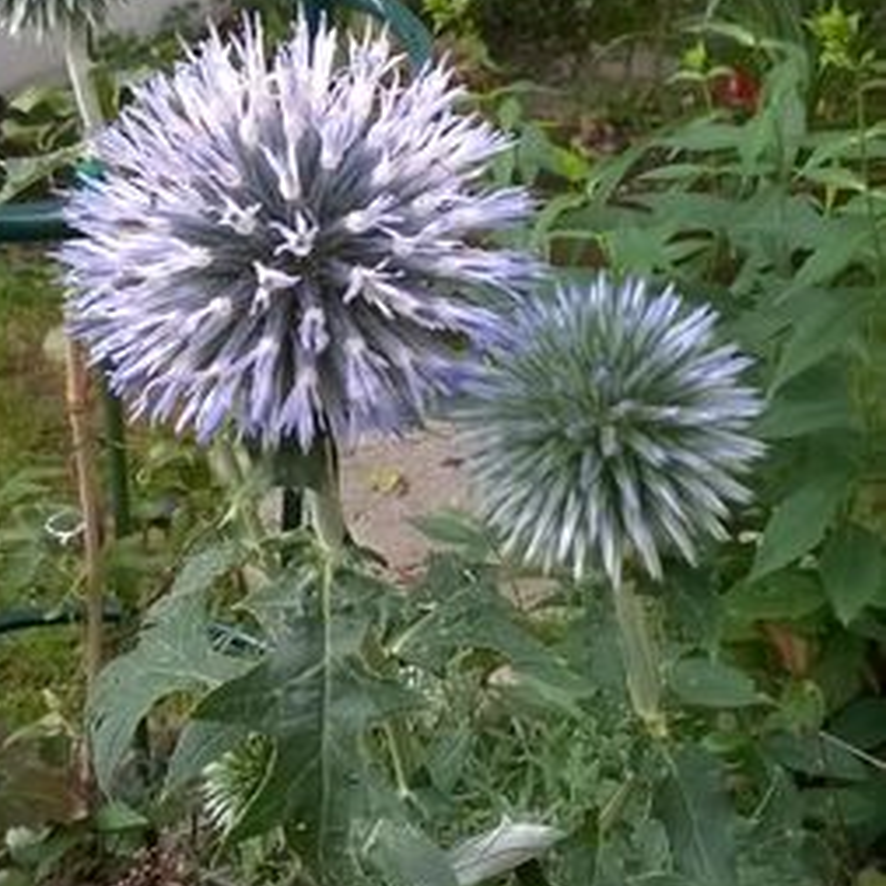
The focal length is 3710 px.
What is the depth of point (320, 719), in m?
0.43
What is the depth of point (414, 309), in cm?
43.0
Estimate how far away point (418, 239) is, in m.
0.43
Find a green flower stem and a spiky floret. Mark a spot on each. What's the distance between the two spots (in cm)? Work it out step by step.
Green flower stem: at (89, 414), depth ≈ 59.6 cm
Spiky floret: at (288, 243), depth ≈ 42.9 cm
Gap in the image plane ≈ 4.0 cm
Depth gap = 59.6 - 42.9 = 16.7 cm
Straight-line distance = sqrt(gap in the image plane^2 + depth gap^2) = sqrt(4.0^2 + 16.7^2) = 17.2 cm
